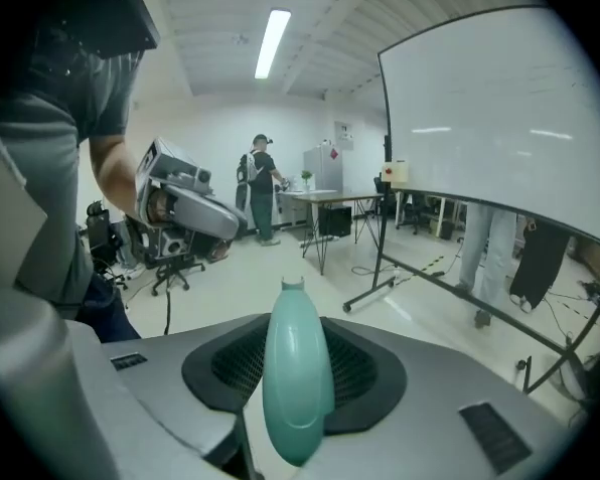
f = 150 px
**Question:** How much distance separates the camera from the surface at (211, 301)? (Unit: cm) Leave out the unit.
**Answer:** 152.7

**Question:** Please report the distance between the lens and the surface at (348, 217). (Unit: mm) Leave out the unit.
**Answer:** 3096

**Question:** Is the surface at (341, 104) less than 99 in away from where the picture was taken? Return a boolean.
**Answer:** false

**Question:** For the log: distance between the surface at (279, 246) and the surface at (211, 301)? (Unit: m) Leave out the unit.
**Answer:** 1.632

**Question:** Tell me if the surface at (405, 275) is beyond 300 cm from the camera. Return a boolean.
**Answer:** false

